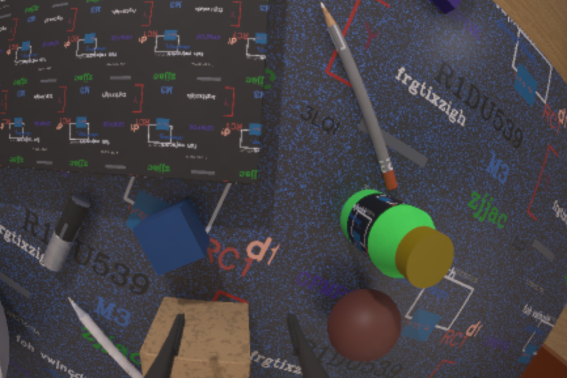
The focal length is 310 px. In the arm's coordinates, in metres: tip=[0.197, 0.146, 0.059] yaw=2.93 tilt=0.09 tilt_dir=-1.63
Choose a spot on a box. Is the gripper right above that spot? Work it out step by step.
Box: at (203, 348)
Where the gripper would land: (237, 246)
Error right in the picture ≈ -0.021 m
Error up in the picture ≈ -0.045 m
Picture right, in the arm's axes = (cos(yaw), sin(yaw)) = (cos(2.93), sin(2.93)) = (-0.978, 0.210)
Picture up, in the arm's axes = (-sin(yaw), cos(yaw)) = (-0.210, -0.978)
Move = error right × picture right + error up × picture up = -0.021 × (-0.978, 0.210) + (-0.045) × (-0.210, -0.978) = (0.030, 0.040) m
New position = tip + move = (0.197, 0.146) + (0.030, 0.040) = (0.227, 0.186) m
Distance to move = √(0.030² + 0.040²) = 0.050 m
Lined up (within 0.02 m)? 0.050 ≥ 0.02, so no
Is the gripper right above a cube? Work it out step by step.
Cube: at (173, 237)
Where the gripper would land: (237, 246)
Error right in the picture ≈ -0.040 m
Error up in the picture ≈ 0.018 m
Picture right, in the arm's axes = (cos(yaw), sin(yaw)) = (cos(2.93), sin(2.93)) = (-0.978, 0.210)
Picture up, in the arm's axes = (-sin(yaw), cos(yaw)) = (-0.210, -0.978)
Move = error right × picture right + error up × picture up = -0.040 × (-0.978, 0.210) + 0.018 × (-0.210, -0.978) = (0.035, -0.026) m
New position = tip + move = (0.197, 0.146) + (0.035, -0.026) = (0.232, 0.120) m
Distance to move = √(0.035² + (-0.026)²) = 0.044 m
Lined up (within 0.02 m)? 0.044 ≥ 0.02, so no
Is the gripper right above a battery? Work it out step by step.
Battery: at (66, 232)
Where the gripper would land: (237, 246)
Error right in the picture ≈ -0.127 m
Error up in the picture ≈ 0.012 m
Picture right, in the arm's axes = (cos(yaw), sin(yaw)) = (cos(2.93), sin(2.93)) = (-0.978, 0.210)
Picture up, in the arm's axes = (-sin(yaw), cos(yaw)) = (-0.210, -0.978)
Move = error right × picture right + error up × picture up = -0.127 × (-0.978, 0.210) + 0.012 × (-0.210, -0.978) = (0.122, -0.038) m
New position = tip + move = (0.197, 0.146) + (0.122, -0.038) = (0.319, 0.108) m
Distance to move = √(0.122² + (-0.038)²) = 0.128 m
Lined up (within 0.02 m)? 0.128 ≥ 0.02, so no
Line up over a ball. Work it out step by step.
Ball: at (364, 325)
Where the gripper would land: (237, 246)
Error right in the picture ≈ 0.083 m
Error up in the picture ≈ -0.040 m
Picture right, in the arm's axes = (cos(yaw), sin(yaw)) = (cos(2.93), sin(2.93)) = (-0.978, 0.210)
Picture up, in the arm's axes = (-sin(yaw), cos(yaw)) = (-0.210, -0.978)
Move = error right × picture right + error up × picture up = 0.083 × (-0.978, 0.210) + (-0.040) × (-0.210, -0.978) = (-0.073, 0.057) m
New position = tip + move = (0.197, 0.146) + (-0.073, 0.057) = (0.124, 0.203) m
Distance to move = √((-0.073)² + 0.057²) = 0.093 m
Lined up to begin with (within 0.02 m)? 0.093 ≥ 0.02, so no
